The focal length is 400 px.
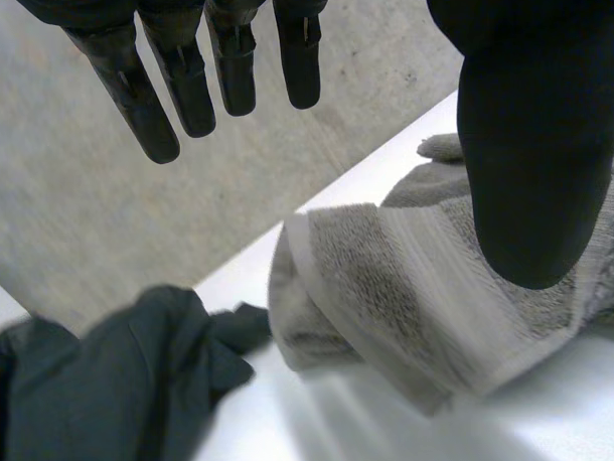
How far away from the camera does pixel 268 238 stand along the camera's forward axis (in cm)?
68.6

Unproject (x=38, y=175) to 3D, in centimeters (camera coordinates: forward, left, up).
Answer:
(60.6, 41.6, 8.5)

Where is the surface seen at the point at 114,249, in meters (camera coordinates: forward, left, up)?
(0.656, 0.322, -0.031)

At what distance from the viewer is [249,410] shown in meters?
0.306

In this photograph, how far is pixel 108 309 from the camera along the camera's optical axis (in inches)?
26.39

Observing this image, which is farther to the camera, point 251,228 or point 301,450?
point 251,228

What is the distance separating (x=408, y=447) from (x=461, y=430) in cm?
3.1

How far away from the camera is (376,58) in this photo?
0.726 m

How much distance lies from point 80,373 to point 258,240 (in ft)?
1.454

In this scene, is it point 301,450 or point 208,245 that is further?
point 208,245

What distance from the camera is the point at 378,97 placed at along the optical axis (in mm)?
739

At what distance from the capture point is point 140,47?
2.007 feet

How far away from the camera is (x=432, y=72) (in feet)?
2.499

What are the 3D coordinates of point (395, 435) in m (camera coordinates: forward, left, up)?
(0.228, -0.051, -0.119)

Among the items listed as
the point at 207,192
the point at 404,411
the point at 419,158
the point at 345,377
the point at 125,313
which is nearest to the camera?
the point at 404,411

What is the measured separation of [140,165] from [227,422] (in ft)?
1.559

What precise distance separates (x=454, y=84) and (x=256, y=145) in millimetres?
416

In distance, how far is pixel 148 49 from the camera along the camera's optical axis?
0.614 m

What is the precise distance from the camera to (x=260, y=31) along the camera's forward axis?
66.1 centimetres

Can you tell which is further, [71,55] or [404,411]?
[71,55]

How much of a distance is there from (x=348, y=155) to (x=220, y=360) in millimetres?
507

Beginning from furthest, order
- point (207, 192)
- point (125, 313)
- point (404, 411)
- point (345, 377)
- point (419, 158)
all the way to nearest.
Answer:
point (207, 192)
point (419, 158)
point (125, 313)
point (345, 377)
point (404, 411)

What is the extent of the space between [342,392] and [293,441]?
0.045 meters
